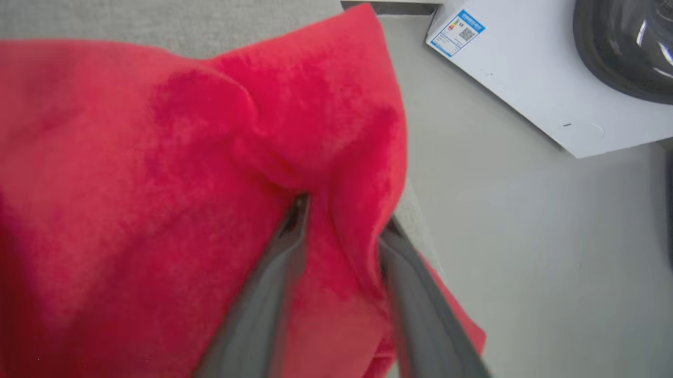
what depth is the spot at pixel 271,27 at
5.6 inches.

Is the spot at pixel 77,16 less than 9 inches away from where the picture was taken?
Yes.

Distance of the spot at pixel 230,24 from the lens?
5.1 inches.

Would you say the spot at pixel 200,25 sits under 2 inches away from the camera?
No.

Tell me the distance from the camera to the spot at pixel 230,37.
5.1 inches.

